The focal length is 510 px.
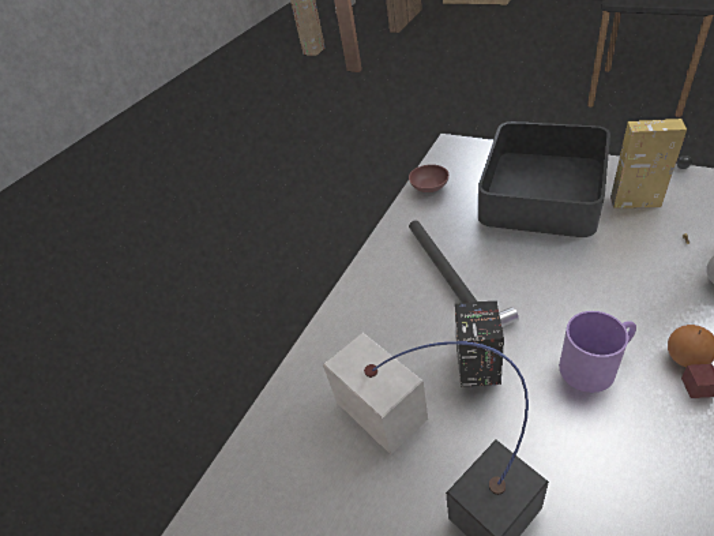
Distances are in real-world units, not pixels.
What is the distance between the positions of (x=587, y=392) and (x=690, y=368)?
5.75 inches

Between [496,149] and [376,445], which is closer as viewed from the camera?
[376,445]

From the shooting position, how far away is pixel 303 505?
721mm

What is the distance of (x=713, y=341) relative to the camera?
0.729 metres

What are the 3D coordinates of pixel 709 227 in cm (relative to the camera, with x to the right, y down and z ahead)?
(68.1, -7.9, 96.4)

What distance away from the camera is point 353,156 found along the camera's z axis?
8.071 feet

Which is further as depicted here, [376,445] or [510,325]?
[510,325]

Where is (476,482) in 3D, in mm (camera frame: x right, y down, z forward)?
(146, 260, 612)

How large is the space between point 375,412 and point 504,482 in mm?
183

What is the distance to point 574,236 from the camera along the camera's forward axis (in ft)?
3.296

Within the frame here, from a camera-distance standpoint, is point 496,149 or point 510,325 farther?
point 496,149

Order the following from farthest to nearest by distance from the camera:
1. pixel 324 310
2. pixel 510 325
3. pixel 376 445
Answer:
pixel 324 310, pixel 510 325, pixel 376 445

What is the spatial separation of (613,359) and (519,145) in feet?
2.159

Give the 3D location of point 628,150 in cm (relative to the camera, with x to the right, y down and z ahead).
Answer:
(51.3, -22.0, 94.8)

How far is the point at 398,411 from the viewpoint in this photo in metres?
0.697

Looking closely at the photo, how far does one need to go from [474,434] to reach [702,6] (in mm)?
2117

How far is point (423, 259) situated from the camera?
1029mm

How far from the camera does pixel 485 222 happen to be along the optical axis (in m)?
1.065

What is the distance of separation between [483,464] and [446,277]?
0.403 meters

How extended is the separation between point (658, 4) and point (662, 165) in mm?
1525

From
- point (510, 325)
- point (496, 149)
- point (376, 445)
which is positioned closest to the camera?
point (376, 445)

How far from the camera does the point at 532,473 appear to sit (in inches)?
23.91

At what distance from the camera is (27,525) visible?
1.413 metres
